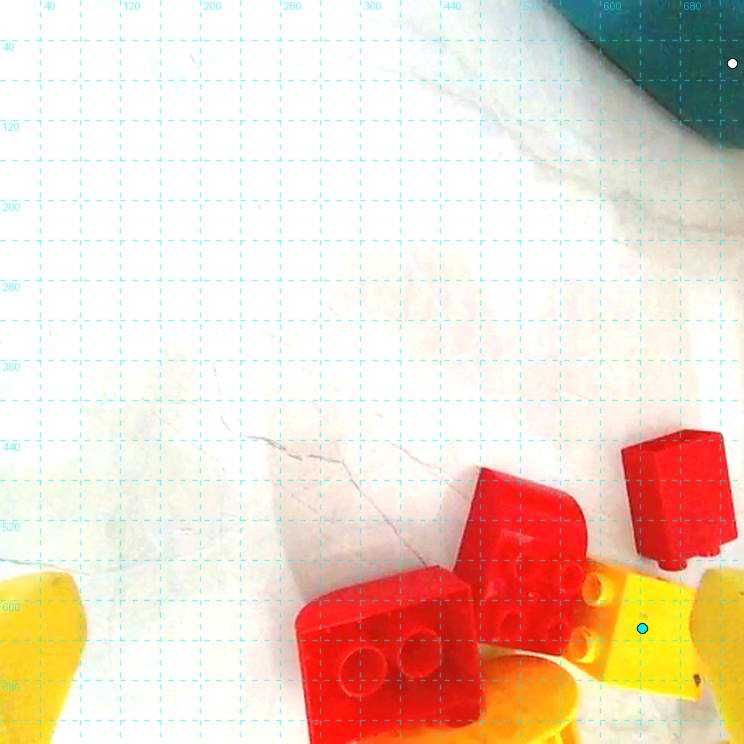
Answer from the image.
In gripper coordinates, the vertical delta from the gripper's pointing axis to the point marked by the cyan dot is 6.8 cm down.
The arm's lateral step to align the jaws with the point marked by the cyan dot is 7.3 cm to the right.
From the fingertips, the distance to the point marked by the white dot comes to 18.3 cm.
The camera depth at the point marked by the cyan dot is 17.1 cm.
